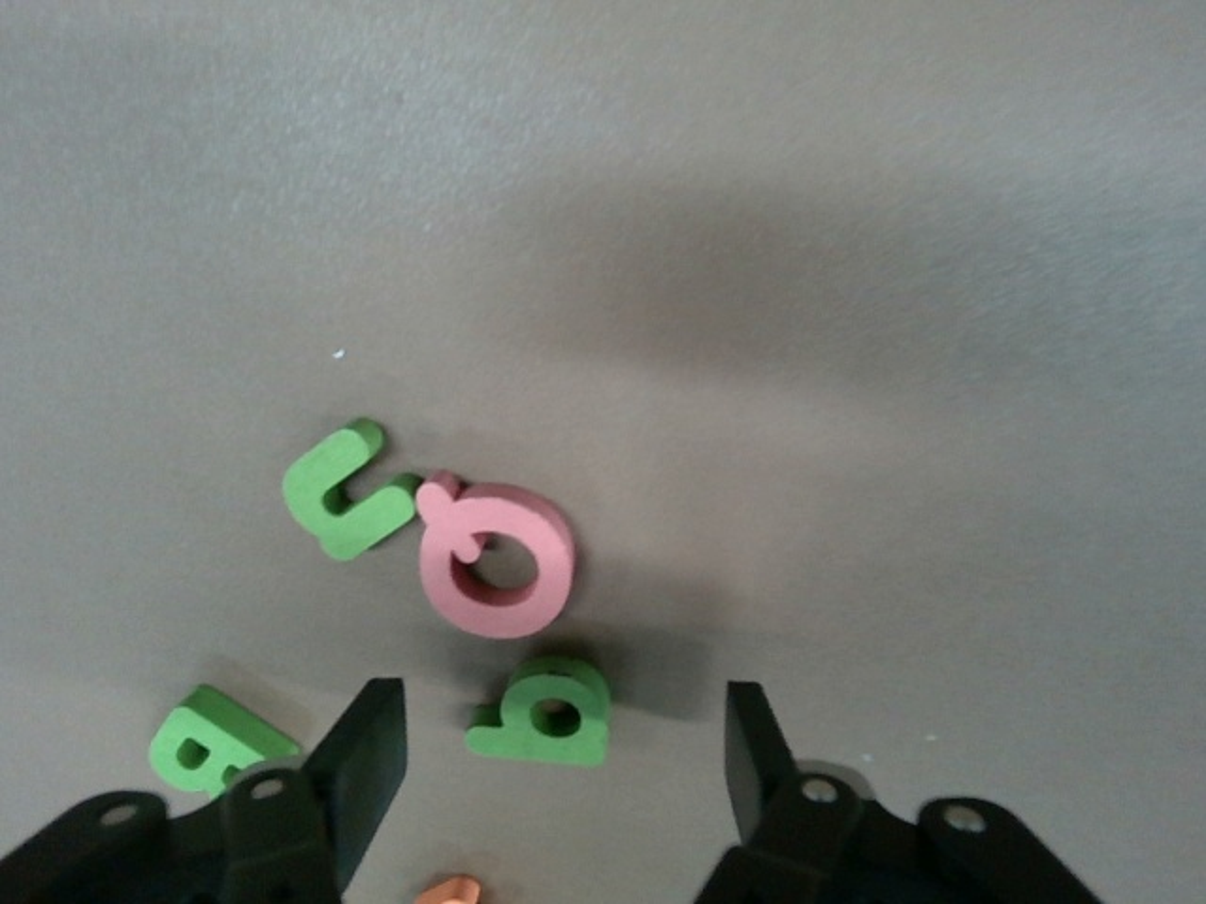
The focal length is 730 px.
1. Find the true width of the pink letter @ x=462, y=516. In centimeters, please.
approx. 3.2 cm
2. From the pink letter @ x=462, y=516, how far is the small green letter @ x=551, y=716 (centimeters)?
approx. 5.5 cm
